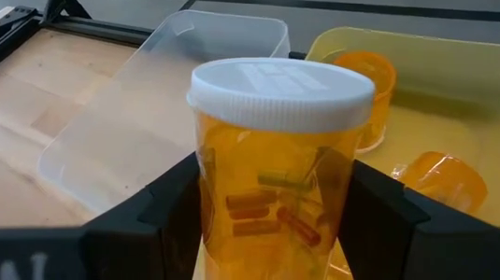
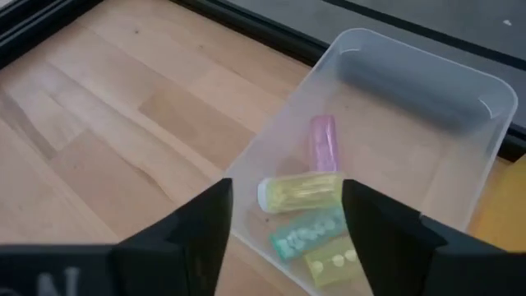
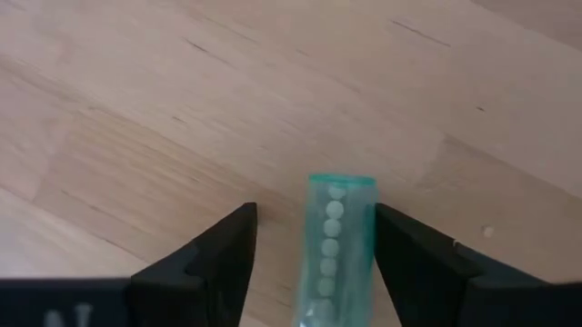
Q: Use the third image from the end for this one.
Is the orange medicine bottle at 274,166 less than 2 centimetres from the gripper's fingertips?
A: No.
